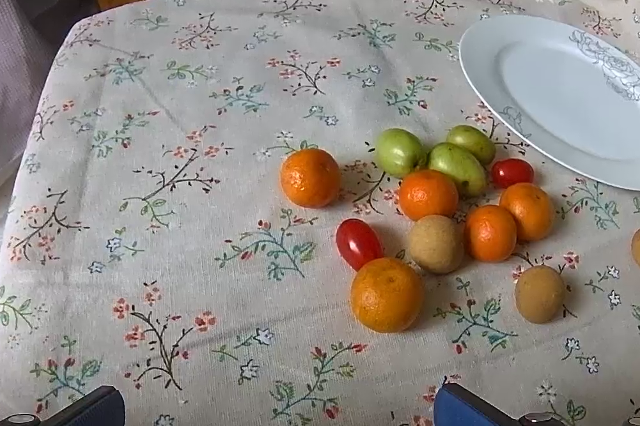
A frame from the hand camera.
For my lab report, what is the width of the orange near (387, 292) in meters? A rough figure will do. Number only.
0.03
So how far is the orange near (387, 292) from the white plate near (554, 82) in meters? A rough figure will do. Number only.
0.26
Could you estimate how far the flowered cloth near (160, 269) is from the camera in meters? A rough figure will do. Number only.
0.25
